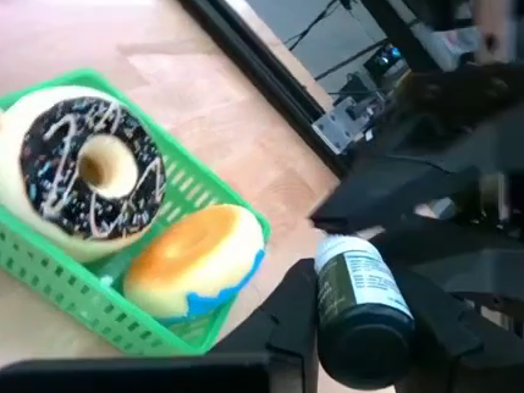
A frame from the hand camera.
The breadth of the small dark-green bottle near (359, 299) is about 1.8 cm.
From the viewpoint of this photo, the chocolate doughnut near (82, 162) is 18.1 cm away.
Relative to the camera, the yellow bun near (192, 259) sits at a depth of 20.0 cm.
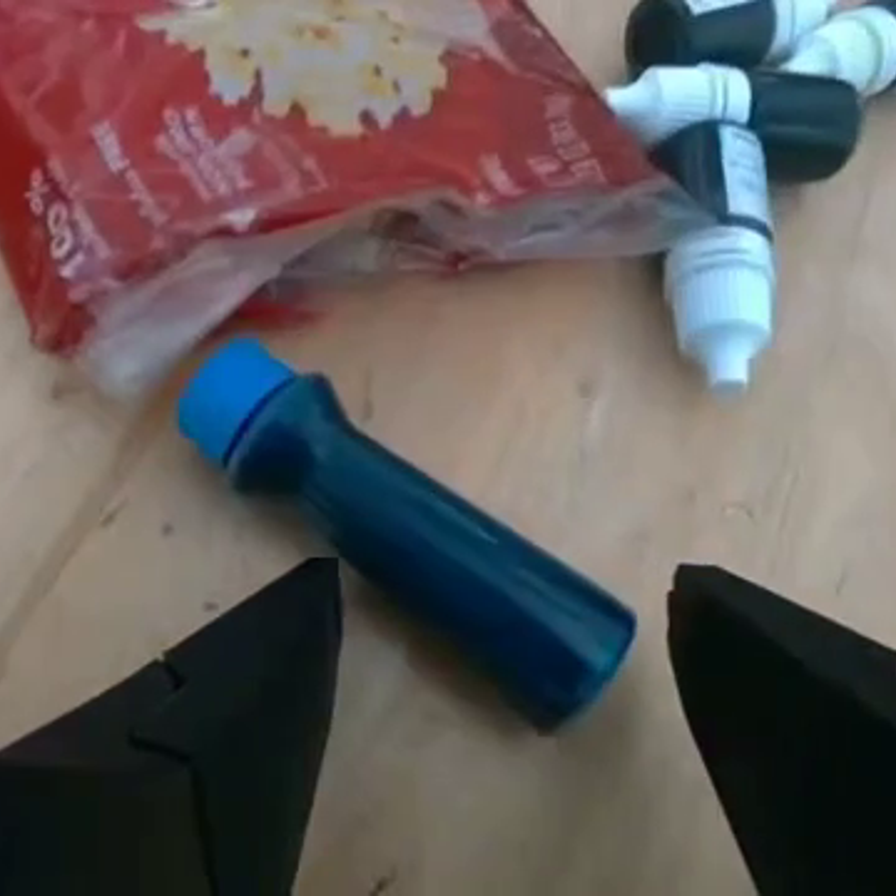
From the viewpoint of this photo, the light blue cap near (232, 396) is 10.2 cm away.
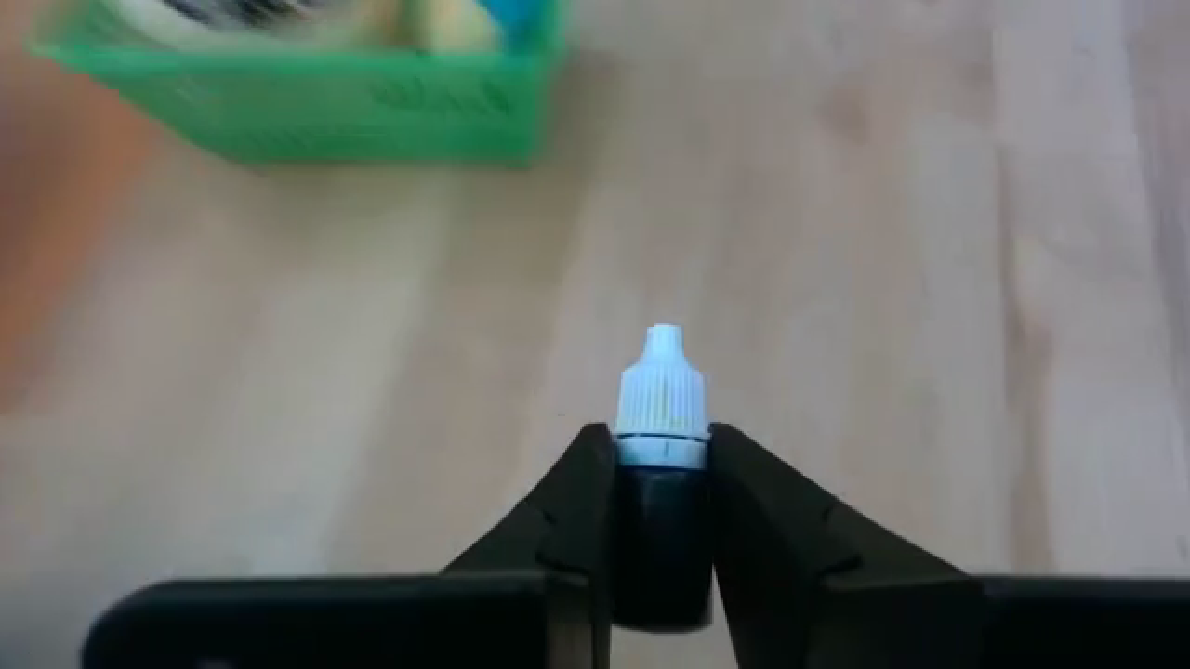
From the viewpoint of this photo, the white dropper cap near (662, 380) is 9.9 cm away.
